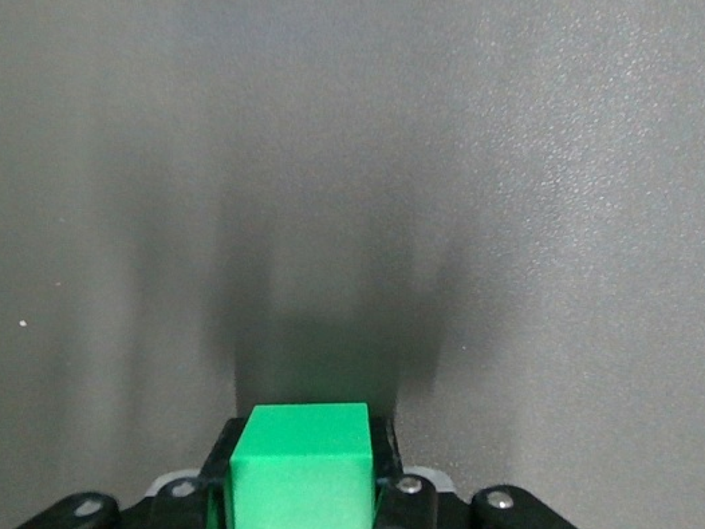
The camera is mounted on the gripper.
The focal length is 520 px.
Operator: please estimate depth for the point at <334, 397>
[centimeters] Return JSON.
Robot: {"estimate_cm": 16}
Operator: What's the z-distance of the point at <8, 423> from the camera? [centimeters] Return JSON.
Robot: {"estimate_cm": 18}
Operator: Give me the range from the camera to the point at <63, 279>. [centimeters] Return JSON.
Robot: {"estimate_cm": 17}
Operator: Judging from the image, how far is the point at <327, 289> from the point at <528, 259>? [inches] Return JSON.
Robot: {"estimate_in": 2}
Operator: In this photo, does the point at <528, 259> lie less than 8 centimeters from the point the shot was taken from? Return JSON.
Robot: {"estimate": false}
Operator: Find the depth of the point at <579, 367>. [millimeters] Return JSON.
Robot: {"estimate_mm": 149}
